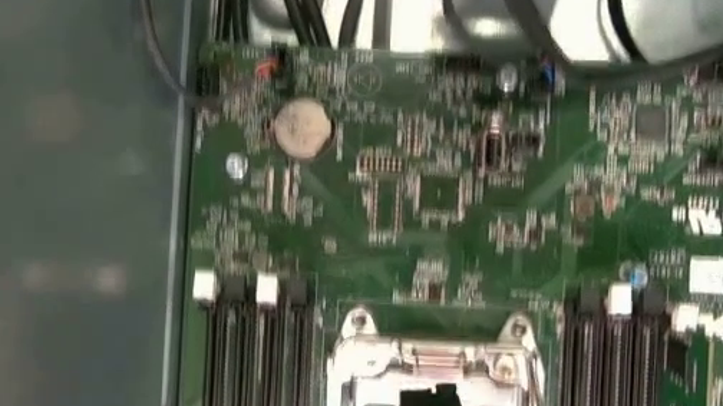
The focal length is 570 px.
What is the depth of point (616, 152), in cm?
20.1
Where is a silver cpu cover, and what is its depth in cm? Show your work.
Position in the image: (498, 376)
Endpoints: (328, 388), (543, 391)
Span in pixels = sqrt((543 - 328)^2 + (391 - 388)^2) = 215 px
True span ≈ 7.5 cm
Depth = focal length * true span / span in pixels = 570 * 7.5 / 215 = 19.9 cm
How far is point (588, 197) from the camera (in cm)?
20.0
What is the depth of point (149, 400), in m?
0.183
